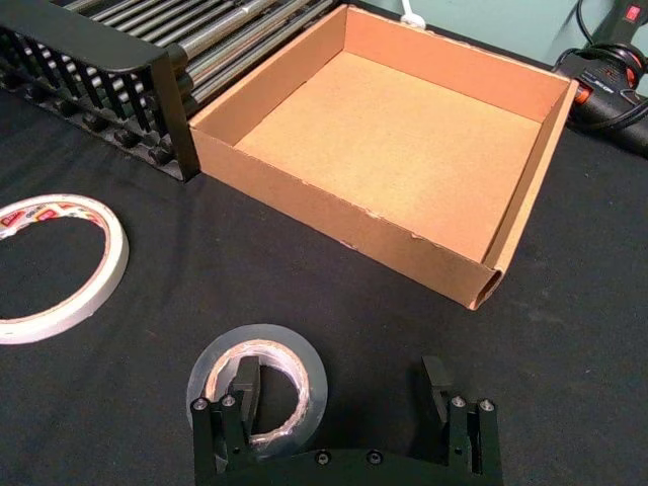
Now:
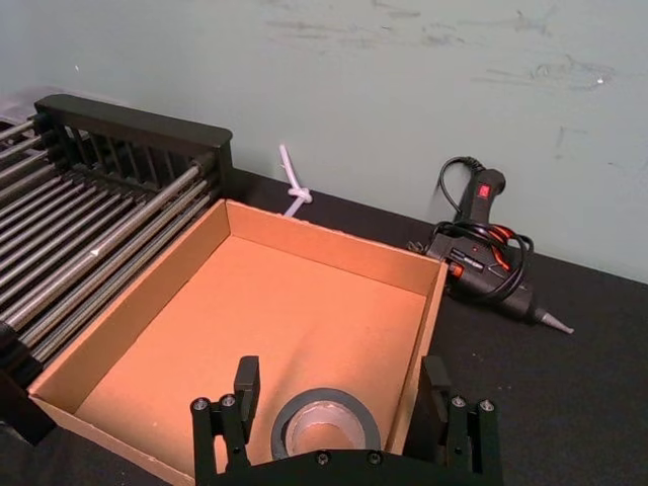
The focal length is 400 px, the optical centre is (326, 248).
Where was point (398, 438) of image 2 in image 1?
[527, 197]
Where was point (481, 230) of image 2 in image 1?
[621, 51]
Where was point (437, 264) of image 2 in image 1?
[567, 83]
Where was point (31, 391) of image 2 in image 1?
[192, 124]
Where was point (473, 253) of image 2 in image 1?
[605, 77]
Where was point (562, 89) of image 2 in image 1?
out of view
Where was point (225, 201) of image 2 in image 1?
[347, 7]
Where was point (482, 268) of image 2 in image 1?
[612, 93]
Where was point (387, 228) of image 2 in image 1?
hidden
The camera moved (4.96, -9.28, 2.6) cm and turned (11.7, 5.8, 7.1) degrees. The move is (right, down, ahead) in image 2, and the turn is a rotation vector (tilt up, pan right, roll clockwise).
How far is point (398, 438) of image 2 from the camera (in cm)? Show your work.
Match in image 1: (527, 197)
Lens distortion: small
Without the rotation = (527, 197) rotated by (-11.7, -5.8, -7.1) degrees = (474, 259)
Parallax in y = 259 - 438 = -179 px
Pixels from centre = 259 - 248 = 11 px
Depth = (focal length * move down - pixels from centre * move ahead) / parallax = (400 * (-9.28) - 11 * 2.6) / (-179) = (-3712 - 28.6) / (-179) = -3740.6 / (-179) = 20.9 cm
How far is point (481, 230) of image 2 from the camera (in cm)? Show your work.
Match in image 1: (621, 51)
Lens distortion: small
Without the rotation = (621, 51) rotated by (-11.7, -5.8, -7.1) degrees = (525, 126)
Parallax in y = 126 - 230 = -104 px
Pixels from centre = 126 - 248 = -122 px
Depth = (focal length * move down - pixels from centre * move ahead) / parallax = (400 * (-9.28) - (-122) * 2.6) / (-104) = (-3712 - (-317.2)) / (-104) = -3394.8 / (-104) = 32.6 cm
